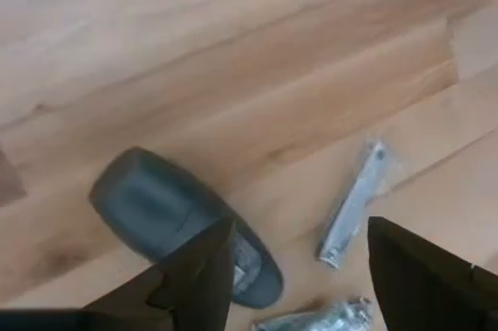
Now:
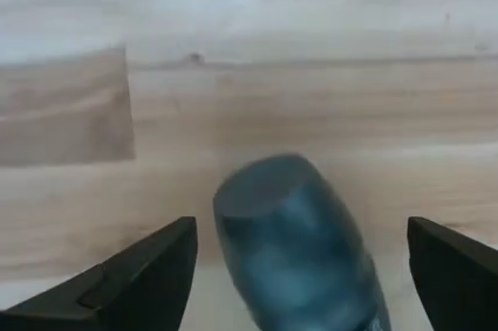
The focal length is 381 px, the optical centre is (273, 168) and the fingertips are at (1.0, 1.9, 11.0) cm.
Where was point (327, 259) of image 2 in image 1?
[173, 205]
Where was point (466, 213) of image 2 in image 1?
[284, 139]
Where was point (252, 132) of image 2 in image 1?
[105, 142]
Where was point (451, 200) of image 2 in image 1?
[268, 134]
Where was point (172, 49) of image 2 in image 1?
[20, 107]
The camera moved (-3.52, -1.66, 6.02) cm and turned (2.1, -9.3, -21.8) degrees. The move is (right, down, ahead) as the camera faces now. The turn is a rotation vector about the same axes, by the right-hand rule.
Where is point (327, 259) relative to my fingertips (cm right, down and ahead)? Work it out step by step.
Same point in image 1: (173, 205)
Lens distortion: small
Corrected for the turn = (173, 205) rotated by (-2.1, 9.3, 21.8) degrees = (226, 190)
Parallax in x = 226 - 327 = -101 px
Pixels from centre = 226 - 273 = -47 px
Depth = (focal length * move right - pixels from centre * move ahead) / parallax = (381 * (-3.52) - (-47) * 6.02) / (-101) = (-1341.12 - (-282.94)) / (-101) = -1058.18 / (-101) = 10.5 cm
Right of the camera = (x - centre x) * depth / focal length = (327 - 273) * 10.5 / 381 = 1.5 cm
Down from the camera = (y - centre y) * depth / focal length = (259 - 168) * 10.5 / 381 = 2.5 cm
Offset = (right, down, depth) - fingertips = (1.5, 2.5, 10.5) - (1.0, 1.9, 11.0) = (0.5, 0.6, -0.5) cm
Between the fingers? yes
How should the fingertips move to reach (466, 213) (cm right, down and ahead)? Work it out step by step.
Same point in image 1: (284, 139)
Lens distortion: small
Corrected for the turn = (284, 139) rotated by (-2.1, 9.3, 21.8) degrees = (353, 170)
Parallax in x = 353 - 466 = -113 px
Pixels from centre = 353 - 273 = 80 px
Depth = (focal length * move right - pixels from centre * move ahead) / parallax = (381 * (-3.52) - 80 * 6.02) / (-113) = (-1341.12 - 481.6) / (-113) = -1822.72 / (-113) = 16.1 cm
Right of the camera = (x - centre x) * depth / focal length = (466 - 273) * 16.1 / 381 = 8.2 cm
Down from the camera = (y - centre y) * depth / focal length = (213 - 168) * 16.1 / 381 = 1.9 cm
Offset = (right, down, depth) - fingertips = (8.2, 1.9, 16.1) - (1.0, 1.9, 11.0) = (7.2, 0.0, 5.1) cm
Between the fingers? no
